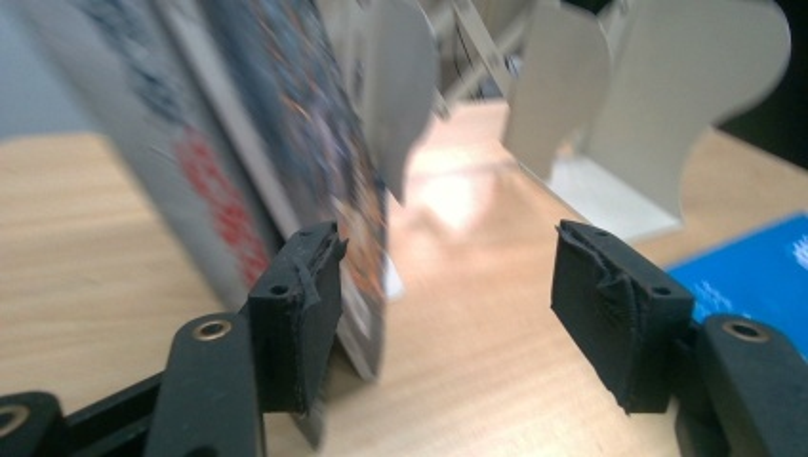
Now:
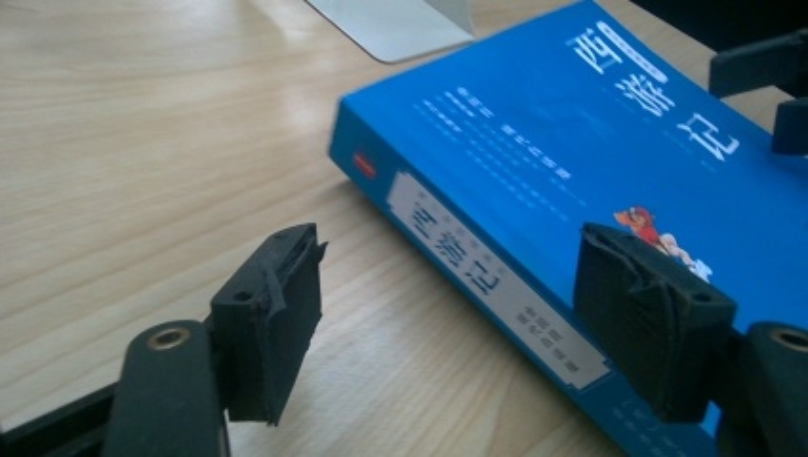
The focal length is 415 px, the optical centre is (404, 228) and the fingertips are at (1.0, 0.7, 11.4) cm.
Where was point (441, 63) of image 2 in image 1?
[690, 266]
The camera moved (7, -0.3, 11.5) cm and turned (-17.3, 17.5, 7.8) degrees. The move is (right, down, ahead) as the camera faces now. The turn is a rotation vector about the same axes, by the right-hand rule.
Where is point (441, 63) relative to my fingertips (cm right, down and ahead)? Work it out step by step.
In image 1: (690, 266)
Lens distortion: small
With the camera's turn undone = (690, 266) rotated by (17.3, -17.5, -7.8) degrees = (531, 115)
Parallax in x = 531 - 441 = 90 px
Pixels from centre = 531 - 404 = 127 px
Depth = (focal length * move right - pixels from centre * move ahead) / parallax = (415 * 7 - 127 * 11.5) / 90 = (2905 - 1460.5) / 90 = 1444.5 / 90 = 16.1 cm
Right of the camera = (x - centre x) * depth / focal length = (441 - 404) * 16.1 / 415 = 1.4 cm
Down from the camera = (y - centre y) * depth / focal length = (63 - 228) * 16.1 / 415 = -6.4 cm
Offset = (right, down, depth) - fingertips = (1.4, -6.4, 16.1) - (1.0, 0.7, 11.4) = (0.4, -7.1, 4.7) cm
Between the fingers? no
